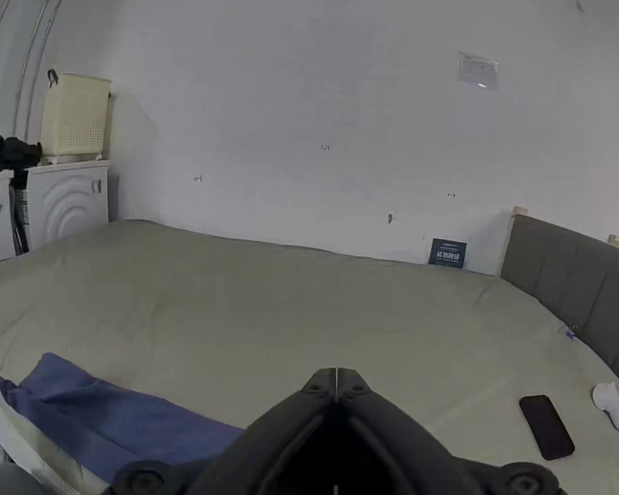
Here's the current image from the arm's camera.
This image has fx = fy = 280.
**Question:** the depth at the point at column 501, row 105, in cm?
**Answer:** 98.4 cm.

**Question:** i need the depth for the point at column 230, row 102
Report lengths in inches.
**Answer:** About 48.0 in from the camera.

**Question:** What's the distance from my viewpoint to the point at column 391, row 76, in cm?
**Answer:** Somewhere near 106.2 cm.

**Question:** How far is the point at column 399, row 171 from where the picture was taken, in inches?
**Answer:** About 45.9 in.

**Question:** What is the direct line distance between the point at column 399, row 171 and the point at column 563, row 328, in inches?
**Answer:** Looks like 36.0 in.

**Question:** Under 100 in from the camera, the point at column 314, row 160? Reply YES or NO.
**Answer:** YES

